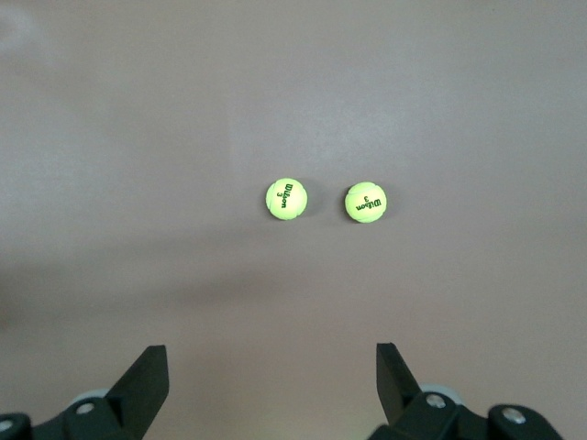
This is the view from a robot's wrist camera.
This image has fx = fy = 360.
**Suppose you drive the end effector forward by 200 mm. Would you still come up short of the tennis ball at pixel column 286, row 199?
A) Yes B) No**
A

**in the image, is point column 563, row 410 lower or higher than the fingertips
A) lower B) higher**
A

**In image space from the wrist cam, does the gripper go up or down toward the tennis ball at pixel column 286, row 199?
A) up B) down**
A

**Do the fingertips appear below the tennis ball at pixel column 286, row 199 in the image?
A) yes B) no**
A

